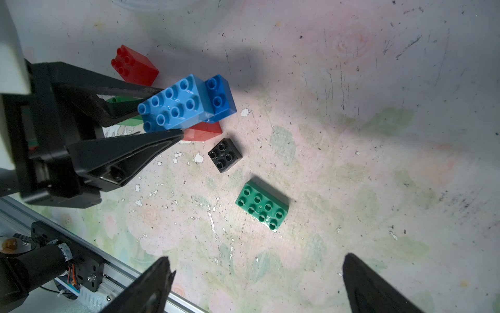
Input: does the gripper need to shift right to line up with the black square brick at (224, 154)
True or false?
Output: false
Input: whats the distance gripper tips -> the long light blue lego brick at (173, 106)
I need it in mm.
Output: 126 mm
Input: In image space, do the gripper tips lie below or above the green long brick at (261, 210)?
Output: below
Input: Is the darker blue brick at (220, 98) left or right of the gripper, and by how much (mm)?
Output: left: 31 mm
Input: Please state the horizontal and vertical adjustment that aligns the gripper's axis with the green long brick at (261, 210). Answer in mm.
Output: right: 10 mm; down: 66 mm
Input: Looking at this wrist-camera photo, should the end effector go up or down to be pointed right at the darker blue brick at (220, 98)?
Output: up
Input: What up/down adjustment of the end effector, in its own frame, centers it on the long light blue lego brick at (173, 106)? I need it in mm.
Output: up: 60 mm
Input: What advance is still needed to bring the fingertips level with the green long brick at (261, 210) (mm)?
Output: 115 mm
